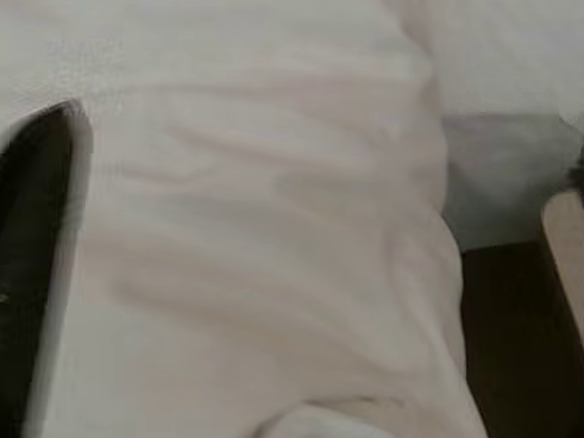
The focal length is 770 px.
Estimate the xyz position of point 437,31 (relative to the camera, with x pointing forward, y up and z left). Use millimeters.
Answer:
(467, 115, -88)

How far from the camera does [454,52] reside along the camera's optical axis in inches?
18.45

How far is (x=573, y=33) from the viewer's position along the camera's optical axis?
47.8 centimetres

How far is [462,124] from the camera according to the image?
47.6 centimetres

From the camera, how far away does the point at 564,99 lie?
0.483m

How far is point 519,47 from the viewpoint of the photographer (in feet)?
1.554

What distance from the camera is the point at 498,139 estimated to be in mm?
490

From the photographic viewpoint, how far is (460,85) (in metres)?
0.470

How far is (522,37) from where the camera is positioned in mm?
474

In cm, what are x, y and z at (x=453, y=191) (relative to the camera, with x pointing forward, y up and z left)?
(51.8, 1.9, -10.8)

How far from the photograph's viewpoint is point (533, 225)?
0.575 m
